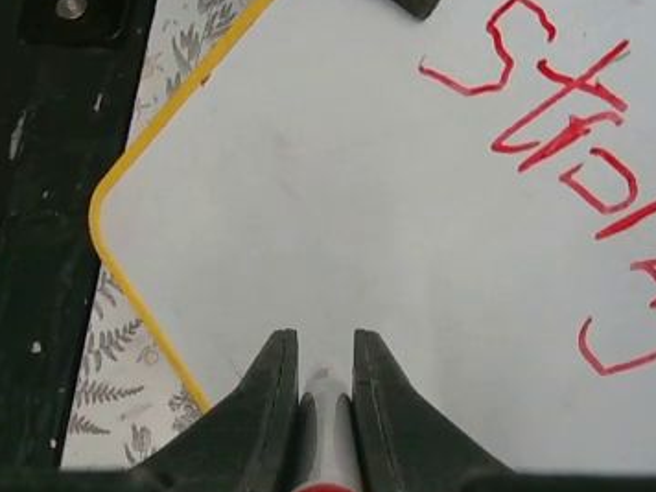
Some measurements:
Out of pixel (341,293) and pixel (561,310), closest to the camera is pixel (561,310).
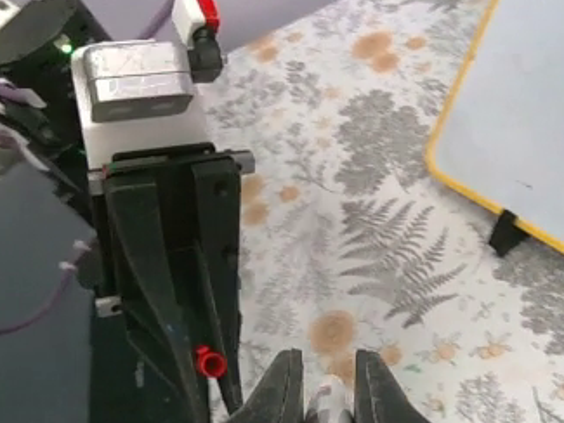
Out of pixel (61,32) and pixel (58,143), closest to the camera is pixel (61,32).
